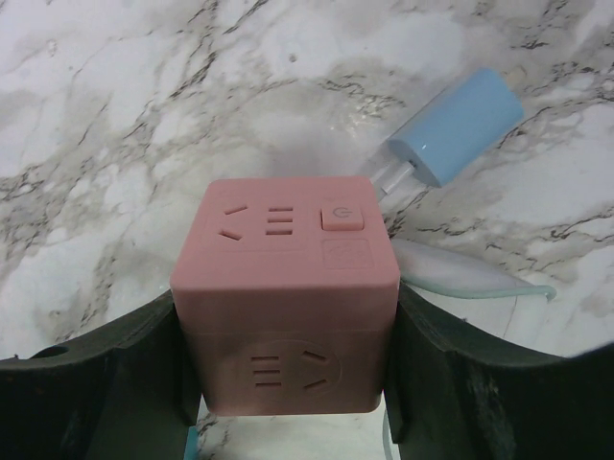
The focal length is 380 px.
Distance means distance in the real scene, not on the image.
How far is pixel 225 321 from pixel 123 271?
0.14 meters

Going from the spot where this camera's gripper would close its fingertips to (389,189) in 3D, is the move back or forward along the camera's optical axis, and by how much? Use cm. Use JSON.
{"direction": "forward", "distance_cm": 4.2}

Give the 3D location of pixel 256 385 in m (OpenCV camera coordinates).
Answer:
(-0.016, 0.046, 0.113)

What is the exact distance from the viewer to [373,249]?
0.10 metres

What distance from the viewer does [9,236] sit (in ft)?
0.67

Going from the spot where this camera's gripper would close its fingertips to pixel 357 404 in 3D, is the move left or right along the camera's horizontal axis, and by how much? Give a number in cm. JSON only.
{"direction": "right", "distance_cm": 2.1}

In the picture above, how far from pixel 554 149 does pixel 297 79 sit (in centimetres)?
13.1

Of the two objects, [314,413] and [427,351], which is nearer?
[427,351]

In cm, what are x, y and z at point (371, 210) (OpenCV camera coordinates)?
(1.9, -0.7, 11.8)

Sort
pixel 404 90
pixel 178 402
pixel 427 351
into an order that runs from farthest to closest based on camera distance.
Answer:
pixel 404 90
pixel 178 402
pixel 427 351

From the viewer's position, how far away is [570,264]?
0.641ft

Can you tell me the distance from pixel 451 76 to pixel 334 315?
5.56 inches

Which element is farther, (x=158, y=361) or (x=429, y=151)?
(x=429, y=151)

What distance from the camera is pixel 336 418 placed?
8.60 inches

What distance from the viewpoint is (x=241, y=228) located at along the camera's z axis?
11.1 cm

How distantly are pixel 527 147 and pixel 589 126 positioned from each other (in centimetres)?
3.1

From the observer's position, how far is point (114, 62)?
18.4 centimetres

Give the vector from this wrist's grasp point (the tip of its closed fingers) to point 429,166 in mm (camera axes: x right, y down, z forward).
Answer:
(54, -46, 0)

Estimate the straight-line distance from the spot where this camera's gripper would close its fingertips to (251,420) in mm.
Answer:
120

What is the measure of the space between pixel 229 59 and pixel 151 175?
0.07 m

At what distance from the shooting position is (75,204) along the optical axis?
7.84 inches

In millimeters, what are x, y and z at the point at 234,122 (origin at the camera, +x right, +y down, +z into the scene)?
(-37, -55, 188)

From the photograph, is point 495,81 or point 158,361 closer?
point 158,361

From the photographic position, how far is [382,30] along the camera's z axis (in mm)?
177

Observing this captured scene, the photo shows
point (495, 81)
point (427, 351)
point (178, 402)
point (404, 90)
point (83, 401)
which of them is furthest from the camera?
point (404, 90)

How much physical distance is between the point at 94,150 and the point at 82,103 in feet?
0.08

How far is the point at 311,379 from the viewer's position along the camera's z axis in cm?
11.1
